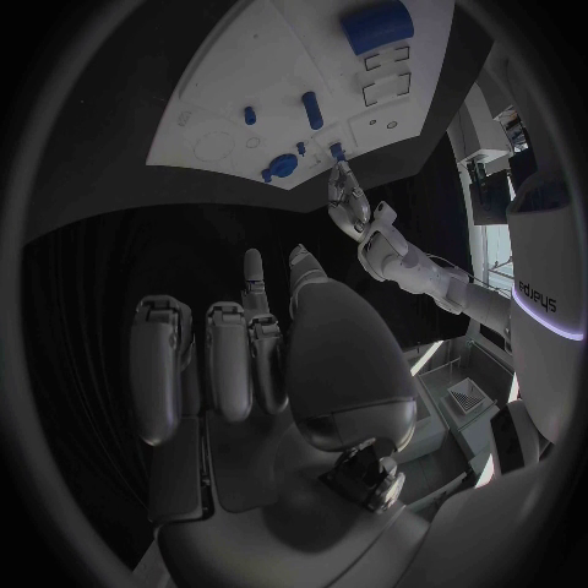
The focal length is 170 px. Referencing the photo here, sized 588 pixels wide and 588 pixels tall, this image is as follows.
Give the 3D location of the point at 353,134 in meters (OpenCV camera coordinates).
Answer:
(0.120, -0.242, 0.243)

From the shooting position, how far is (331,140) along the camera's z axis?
0.834ft

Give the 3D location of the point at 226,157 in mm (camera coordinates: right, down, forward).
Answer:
(-107, -182, 227)

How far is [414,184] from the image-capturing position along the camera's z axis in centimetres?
98.1

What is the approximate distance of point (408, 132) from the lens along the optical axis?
239 millimetres

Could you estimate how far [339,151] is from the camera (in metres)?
0.277

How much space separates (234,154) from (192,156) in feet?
0.230

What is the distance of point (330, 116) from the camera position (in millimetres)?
199

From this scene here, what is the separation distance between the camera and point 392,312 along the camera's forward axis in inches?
45.16

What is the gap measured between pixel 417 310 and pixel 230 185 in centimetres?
146.2

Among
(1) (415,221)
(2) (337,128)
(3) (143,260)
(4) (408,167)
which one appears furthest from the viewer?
(1) (415,221)

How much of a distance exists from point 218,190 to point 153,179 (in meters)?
0.154

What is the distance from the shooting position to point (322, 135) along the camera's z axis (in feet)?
0.772

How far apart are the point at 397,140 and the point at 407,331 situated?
4.189 ft

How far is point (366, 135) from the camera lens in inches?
9.88

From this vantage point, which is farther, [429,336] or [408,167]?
[429,336]

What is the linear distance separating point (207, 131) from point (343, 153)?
0.954 feet

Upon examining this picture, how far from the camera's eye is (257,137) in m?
0.210

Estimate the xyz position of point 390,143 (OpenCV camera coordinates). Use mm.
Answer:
(241, -289, 292)

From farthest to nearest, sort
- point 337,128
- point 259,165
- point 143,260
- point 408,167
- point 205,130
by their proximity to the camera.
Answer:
point 143,260, point 408,167, point 259,165, point 337,128, point 205,130

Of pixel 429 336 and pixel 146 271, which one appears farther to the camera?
pixel 429 336

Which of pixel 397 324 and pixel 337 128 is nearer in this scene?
pixel 337 128

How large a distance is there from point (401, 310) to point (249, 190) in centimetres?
128.7
